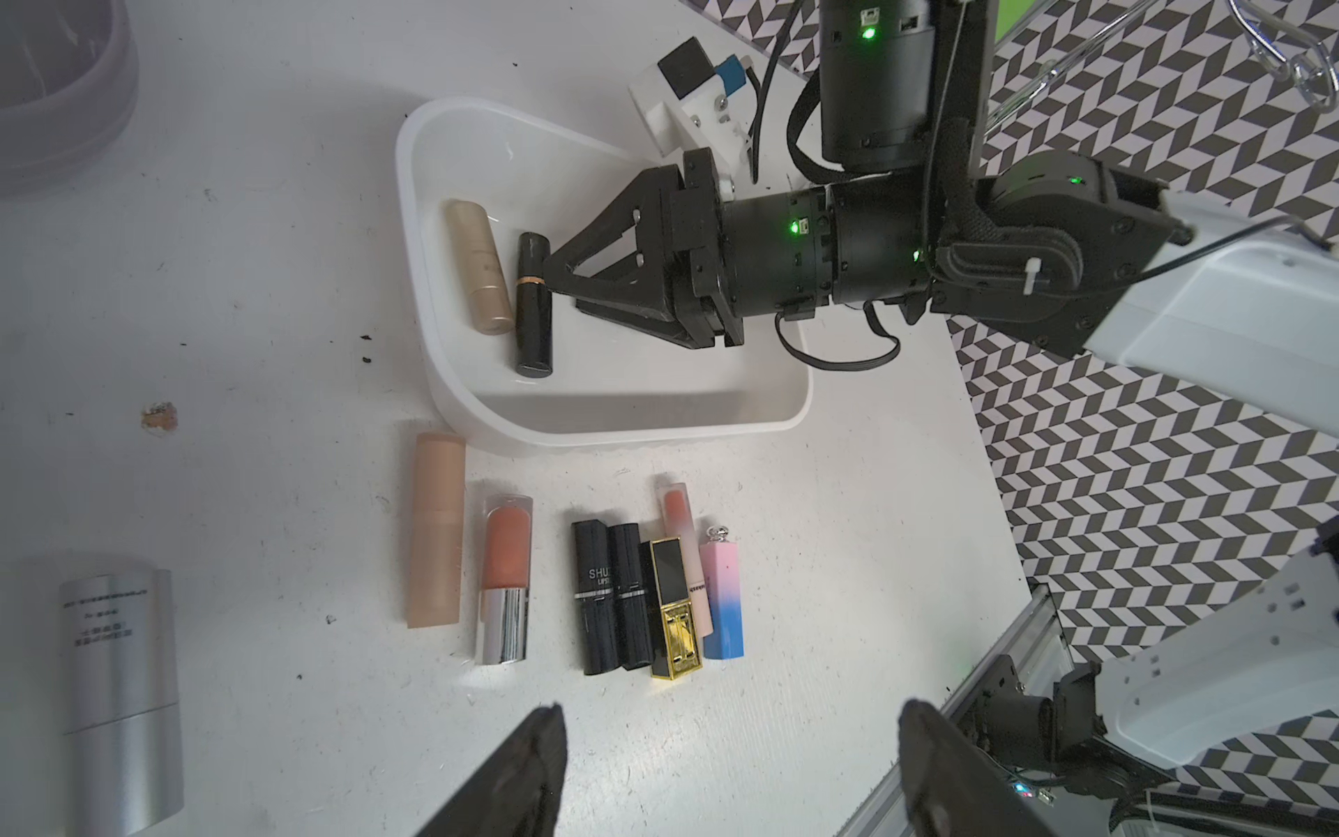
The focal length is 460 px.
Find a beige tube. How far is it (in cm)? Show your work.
Pixel: (467, 219)
Edges: (461, 201), (496, 334)
Size in the image = sqrt((496 - 461)^2 + (334 - 201)^2) = 138 px
True size: about 7.7 cm
Depth = focal length * true size / size in the image = 460 * 7.7 / 138 = 25.7 cm
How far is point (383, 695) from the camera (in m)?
0.206
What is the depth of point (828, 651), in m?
0.389
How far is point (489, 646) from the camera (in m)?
0.224
